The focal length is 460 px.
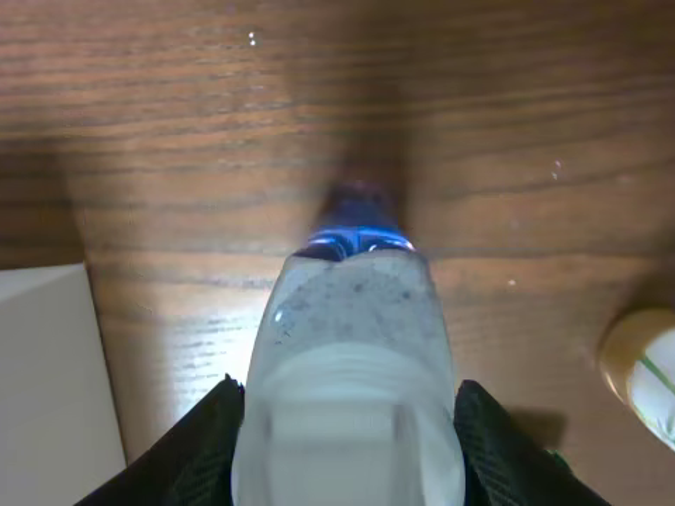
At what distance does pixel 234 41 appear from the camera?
183mm

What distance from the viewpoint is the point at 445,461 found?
0.08 m

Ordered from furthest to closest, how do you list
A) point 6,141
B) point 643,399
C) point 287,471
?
1. point 6,141
2. point 643,399
3. point 287,471

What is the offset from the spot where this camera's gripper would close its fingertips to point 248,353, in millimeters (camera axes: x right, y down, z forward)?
(-43, 11, 114)

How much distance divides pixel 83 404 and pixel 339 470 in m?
0.16

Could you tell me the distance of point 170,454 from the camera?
6.4cm

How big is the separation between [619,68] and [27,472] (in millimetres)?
266

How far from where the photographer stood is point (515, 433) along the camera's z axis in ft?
0.23

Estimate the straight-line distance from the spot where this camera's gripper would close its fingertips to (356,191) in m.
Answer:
0.12

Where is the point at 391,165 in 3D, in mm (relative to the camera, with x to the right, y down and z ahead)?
(23, -37, 191)

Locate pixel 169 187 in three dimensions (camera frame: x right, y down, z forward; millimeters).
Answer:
(-71, -28, 195)

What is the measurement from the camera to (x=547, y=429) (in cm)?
21.4

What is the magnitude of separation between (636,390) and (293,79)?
7.24 inches

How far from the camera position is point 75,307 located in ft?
0.63

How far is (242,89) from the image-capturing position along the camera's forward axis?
0.612 feet

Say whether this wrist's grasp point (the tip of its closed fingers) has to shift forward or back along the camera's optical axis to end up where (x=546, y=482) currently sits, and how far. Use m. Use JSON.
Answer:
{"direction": "back", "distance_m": 0.038}

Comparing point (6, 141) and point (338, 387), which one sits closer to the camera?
point (338, 387)

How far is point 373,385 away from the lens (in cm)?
8.3

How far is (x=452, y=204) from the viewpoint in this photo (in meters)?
0.19

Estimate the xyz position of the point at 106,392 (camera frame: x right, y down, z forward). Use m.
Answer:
(-0.104, 0.063, 0.207)

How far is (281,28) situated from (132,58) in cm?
6.2

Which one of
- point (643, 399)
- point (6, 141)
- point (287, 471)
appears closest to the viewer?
point (287, 471)

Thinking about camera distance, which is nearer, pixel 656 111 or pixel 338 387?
pixel 338 387

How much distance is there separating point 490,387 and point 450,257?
0.214 feet

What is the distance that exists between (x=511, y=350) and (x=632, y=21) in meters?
0.15

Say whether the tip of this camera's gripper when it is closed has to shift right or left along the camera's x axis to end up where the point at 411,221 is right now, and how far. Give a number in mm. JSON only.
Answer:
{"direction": "right", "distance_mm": 30}

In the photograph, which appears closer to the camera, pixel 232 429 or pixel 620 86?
pixel 232 429
